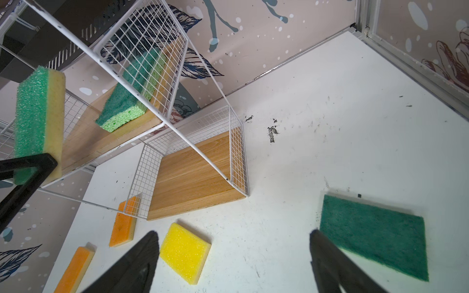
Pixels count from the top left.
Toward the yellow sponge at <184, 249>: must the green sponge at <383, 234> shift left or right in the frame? left
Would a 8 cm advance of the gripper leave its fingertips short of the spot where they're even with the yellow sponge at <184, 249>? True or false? true
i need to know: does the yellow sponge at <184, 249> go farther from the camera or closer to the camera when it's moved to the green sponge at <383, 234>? closer
